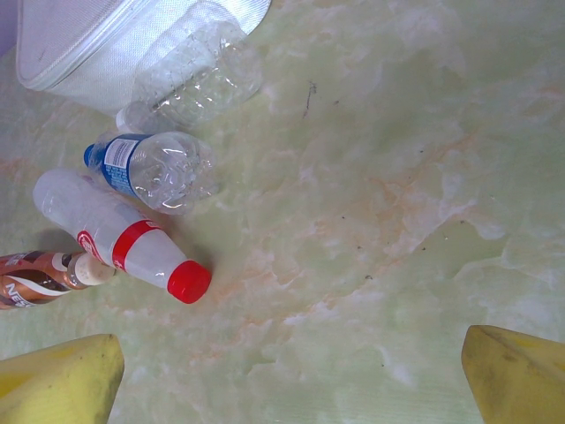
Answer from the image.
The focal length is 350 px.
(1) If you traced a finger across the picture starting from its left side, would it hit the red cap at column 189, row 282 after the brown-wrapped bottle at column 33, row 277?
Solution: Yes.
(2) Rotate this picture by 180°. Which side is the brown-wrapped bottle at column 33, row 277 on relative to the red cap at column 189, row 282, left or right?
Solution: Right.
